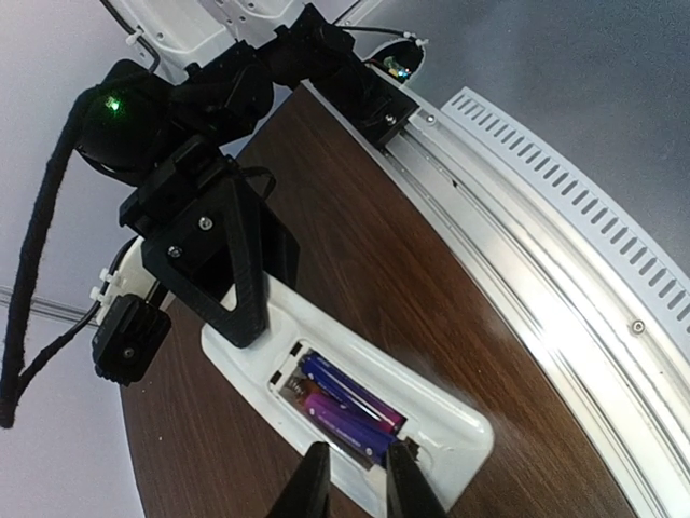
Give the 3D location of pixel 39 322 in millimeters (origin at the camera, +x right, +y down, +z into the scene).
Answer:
(-720, 119, 612)

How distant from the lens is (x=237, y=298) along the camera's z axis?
5.60 inches

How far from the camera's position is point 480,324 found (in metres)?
0.274

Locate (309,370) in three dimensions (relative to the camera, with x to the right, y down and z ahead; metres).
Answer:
(-0.016, 0.036, 0.127)

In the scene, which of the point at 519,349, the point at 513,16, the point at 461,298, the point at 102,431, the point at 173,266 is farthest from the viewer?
the point at 102,431

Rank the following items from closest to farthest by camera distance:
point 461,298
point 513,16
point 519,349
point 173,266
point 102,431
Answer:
1. point 173,266
2. point 519,349
3. point 461,298
4. point 513,16
5. point 102,431

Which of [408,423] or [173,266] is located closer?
[408,423]

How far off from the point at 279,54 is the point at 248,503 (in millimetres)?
496

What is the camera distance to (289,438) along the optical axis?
0.400 feet

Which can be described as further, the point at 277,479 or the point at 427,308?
the point at 277,479

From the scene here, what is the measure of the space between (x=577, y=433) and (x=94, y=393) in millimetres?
847

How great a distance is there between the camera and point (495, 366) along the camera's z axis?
10.11 inches

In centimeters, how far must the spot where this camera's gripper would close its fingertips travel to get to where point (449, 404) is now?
3.4

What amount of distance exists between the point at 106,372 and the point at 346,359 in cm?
14.9

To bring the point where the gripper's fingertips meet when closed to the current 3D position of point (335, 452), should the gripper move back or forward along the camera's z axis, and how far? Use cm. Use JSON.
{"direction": "forward", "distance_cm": 1.8}

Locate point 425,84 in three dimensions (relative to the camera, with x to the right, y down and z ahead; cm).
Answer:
(8.1, -21.0, 37.1)

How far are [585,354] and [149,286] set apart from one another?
29.2cm

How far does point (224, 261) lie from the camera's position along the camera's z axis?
181 mm

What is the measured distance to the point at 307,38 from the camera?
0.303 m

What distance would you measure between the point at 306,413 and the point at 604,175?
27.6cm

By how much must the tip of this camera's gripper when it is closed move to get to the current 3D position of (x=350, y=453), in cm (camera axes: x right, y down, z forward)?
(-0.2, 0.8, 1.7)

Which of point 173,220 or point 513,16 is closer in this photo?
point 173,220

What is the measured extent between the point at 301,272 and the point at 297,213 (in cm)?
8.0

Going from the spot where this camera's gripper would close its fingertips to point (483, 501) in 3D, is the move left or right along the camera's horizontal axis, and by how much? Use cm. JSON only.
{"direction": "right", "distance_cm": 9.8}

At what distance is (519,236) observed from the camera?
271 mm

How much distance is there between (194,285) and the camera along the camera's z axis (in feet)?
0.493

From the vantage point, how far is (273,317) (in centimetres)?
14.2
